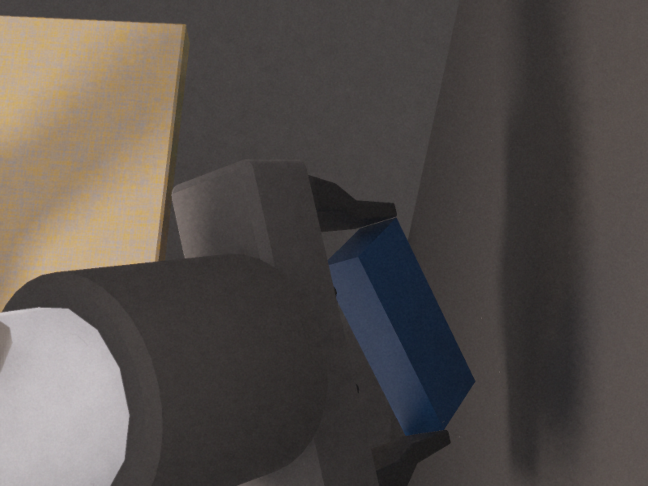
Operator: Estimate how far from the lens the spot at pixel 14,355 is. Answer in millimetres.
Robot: 252
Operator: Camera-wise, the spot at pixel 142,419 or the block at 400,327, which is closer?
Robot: spot at pixel 142,419
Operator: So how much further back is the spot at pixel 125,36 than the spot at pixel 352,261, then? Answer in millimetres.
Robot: 387
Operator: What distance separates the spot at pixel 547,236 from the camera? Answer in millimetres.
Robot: 407
